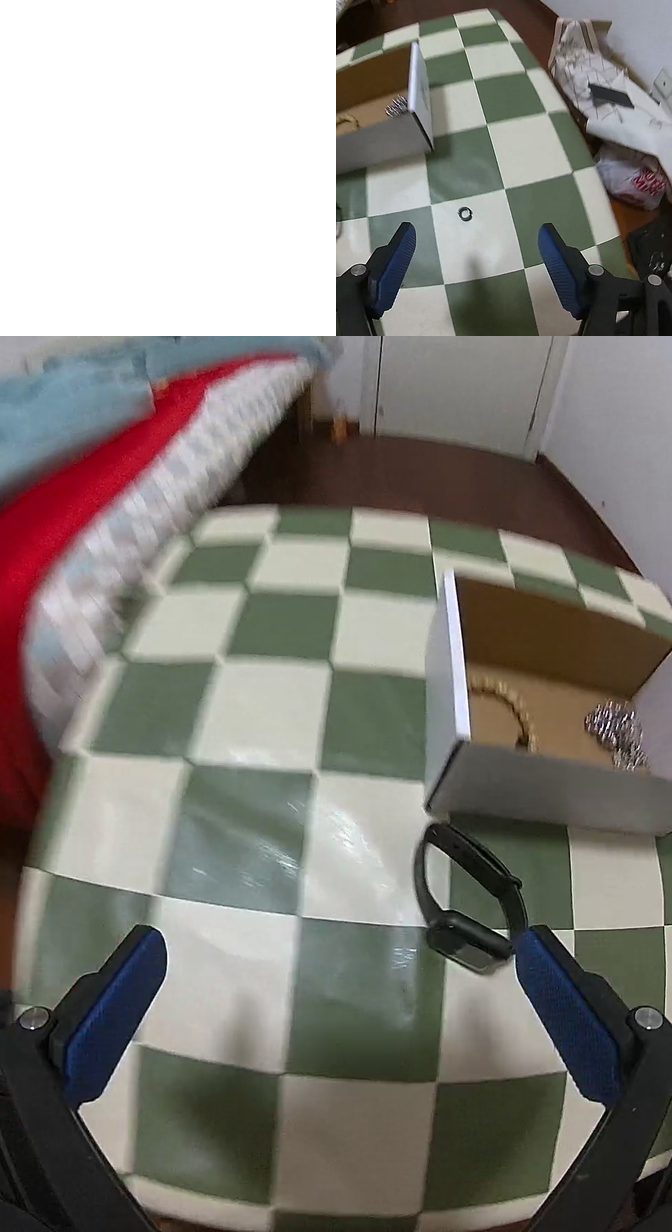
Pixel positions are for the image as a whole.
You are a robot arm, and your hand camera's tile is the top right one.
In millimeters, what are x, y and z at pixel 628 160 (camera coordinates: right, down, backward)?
(372, -21, -572)

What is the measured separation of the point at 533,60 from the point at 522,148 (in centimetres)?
15.6

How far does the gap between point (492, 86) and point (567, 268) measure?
25.2cm

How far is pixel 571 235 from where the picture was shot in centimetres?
19.9

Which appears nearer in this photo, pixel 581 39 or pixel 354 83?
pixel 354 83

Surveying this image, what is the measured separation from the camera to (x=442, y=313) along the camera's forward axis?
0.537 feet

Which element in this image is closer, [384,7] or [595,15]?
[595,15]

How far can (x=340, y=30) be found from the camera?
4.011 feet

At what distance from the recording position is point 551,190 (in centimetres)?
21.8

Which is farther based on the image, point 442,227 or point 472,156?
point 472,156

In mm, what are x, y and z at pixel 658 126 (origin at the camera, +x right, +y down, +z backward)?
(453, -119, -506)

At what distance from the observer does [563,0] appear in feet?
2.979

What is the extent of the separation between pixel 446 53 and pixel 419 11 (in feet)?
4.679

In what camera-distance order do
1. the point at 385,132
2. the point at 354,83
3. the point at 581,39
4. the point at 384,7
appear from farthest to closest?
1. the point at 384,7
2. the point at 581,39
3. the point at 354,83
4. the point at 385,132

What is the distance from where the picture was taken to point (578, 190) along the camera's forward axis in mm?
219

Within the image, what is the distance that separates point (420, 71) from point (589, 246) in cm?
25.6

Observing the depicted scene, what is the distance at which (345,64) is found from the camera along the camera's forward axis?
0.314m

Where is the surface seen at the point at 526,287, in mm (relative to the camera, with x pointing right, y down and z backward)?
(23, 109, -178)

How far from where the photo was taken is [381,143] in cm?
19.2

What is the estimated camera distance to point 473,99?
0.265m

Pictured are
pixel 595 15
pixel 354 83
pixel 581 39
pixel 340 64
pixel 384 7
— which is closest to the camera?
pixel 354 83

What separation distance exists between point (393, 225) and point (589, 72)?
0.702 metres

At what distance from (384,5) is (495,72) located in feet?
6.700
